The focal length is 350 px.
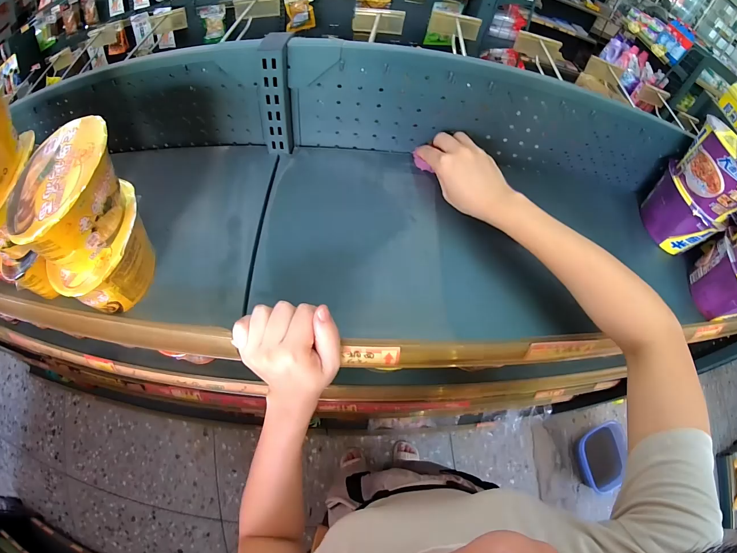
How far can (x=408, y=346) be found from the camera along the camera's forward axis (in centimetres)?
33.1

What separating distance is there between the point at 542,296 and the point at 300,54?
15.37 inches

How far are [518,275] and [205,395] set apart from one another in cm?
75.2

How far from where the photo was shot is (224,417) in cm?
134.0

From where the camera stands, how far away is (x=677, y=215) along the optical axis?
363 mm

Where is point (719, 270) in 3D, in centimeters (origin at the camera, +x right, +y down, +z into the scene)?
(49.6, -0.5, 31.3)

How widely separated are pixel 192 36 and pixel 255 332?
1.912 metres

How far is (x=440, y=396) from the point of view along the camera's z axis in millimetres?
763

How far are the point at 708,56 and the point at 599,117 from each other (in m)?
1.884

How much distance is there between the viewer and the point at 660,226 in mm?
400

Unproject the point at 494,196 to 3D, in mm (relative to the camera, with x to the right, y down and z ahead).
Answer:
(134, -88, 357)

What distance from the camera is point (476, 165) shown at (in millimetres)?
365

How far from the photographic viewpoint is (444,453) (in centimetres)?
134.0

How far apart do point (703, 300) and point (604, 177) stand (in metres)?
0.266

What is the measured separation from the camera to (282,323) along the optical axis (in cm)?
29.2

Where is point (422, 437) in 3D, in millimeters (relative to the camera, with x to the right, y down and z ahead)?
(200, 678, 1359)

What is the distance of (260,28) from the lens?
1.572 meters
